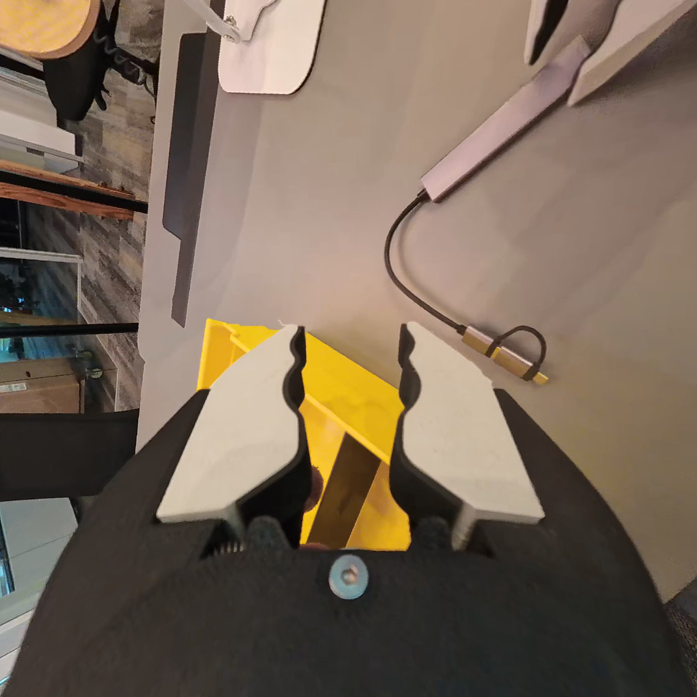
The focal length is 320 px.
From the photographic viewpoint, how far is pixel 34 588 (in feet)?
11.743

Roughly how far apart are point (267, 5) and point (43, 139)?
388.6 centimetres

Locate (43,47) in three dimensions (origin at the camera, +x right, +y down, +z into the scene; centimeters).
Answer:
(-20.7, -20.4, 22.5)

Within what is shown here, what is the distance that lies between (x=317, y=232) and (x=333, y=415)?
0.202 meters

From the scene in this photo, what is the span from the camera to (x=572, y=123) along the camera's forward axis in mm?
184

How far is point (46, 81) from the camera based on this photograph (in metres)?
1.375

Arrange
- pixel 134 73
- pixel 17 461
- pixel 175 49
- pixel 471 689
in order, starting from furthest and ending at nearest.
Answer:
pixel 134 73
pixel 17 461
pixel 175 49
pixel 471 689

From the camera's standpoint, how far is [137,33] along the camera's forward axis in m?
2.087

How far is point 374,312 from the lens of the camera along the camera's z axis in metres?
0.283

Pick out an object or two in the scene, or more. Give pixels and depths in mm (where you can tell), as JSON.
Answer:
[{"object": "plug", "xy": [504, 355], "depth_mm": 207}, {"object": "hub", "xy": [504, 122], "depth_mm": 200}, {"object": "yellow bin", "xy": [342, 384], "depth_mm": 232}, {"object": "counter", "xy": [320, 193], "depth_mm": 310}, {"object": "clear stem", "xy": [196, 2]}]

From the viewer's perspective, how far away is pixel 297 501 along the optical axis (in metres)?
0.075

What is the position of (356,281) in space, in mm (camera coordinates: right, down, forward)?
(8, -61, 292)

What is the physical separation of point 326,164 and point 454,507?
0.316 meters

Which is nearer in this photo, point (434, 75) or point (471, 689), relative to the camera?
point (471, 689)

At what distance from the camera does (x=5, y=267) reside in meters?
5.066

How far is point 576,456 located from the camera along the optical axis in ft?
0.642

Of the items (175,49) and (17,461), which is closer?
(175,49)

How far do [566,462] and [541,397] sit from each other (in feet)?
0.513
